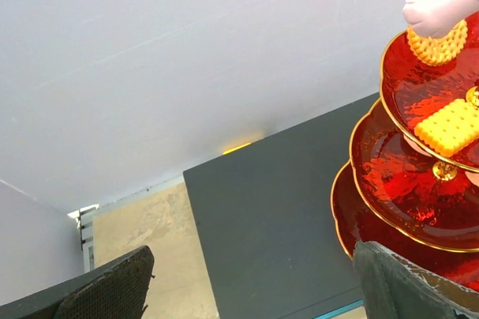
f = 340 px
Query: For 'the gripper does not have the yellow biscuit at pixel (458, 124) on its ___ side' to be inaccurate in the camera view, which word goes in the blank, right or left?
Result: Right.
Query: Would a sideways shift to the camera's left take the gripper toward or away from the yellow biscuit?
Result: Away from.
